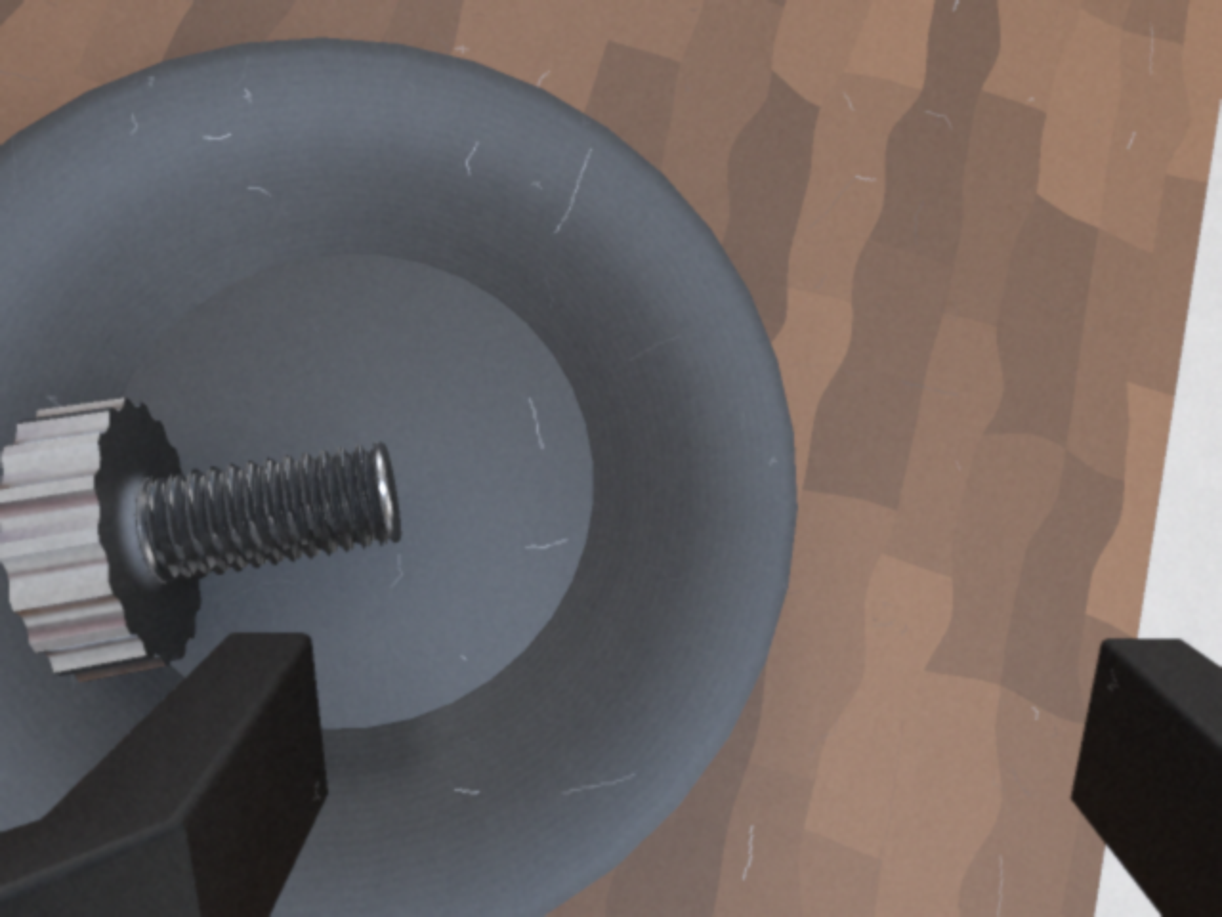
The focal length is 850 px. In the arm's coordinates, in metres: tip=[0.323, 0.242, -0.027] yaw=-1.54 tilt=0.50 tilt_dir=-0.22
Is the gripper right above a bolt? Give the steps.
Bolt: pixel (147, 530)
Spot straight below the gripper: (624, 683)
Error right in the image ≈ -0.068 m
Error up in the image ≈ 0.022 m
Image right, in the arm's axes = (cos(yaw), sin(yaw)) = (cos(-1.54), sin(-1.54)) = (0.031, -1.000)
Image up, in the arm's axes = (-sin(yaw), cos(yaw)) = (1.000, 0.031)
Move = error right * image right + error up * image up = -0.068 * (0.031, -1.000) + 0.022 * (1.000, 0.031) = (0.020, 0.069) m
Goal = tip + move = (0.323, 0.242) + (0.020, 0.069) = (0.343, 0.311) m
Distance to move = sqrt(0.020^2 + 0.069^2) = 0.072 m
Lined up (within 0.02 m)? 0.072 >= 0.02, so no
